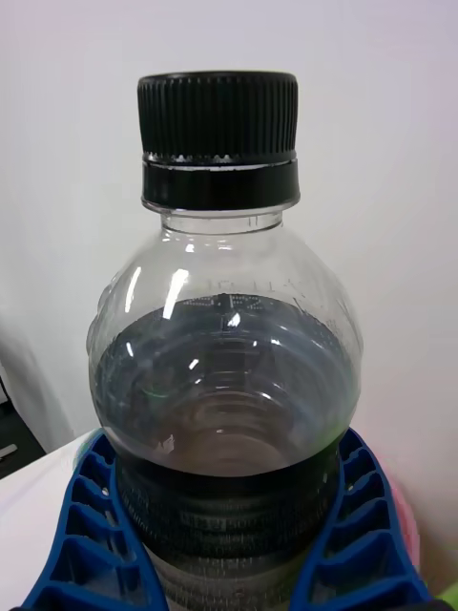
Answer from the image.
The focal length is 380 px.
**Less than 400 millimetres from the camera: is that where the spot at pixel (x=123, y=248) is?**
no

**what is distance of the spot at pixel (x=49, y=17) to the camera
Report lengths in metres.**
around 0.449 metres

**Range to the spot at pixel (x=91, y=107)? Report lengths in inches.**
around 18.0 inches

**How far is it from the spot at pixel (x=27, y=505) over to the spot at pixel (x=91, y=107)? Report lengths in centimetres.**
around 66.6 centimetres

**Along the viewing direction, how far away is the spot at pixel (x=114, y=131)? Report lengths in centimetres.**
around 44.0 centimetres

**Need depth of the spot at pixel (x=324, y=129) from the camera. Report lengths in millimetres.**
around 242 millimetres

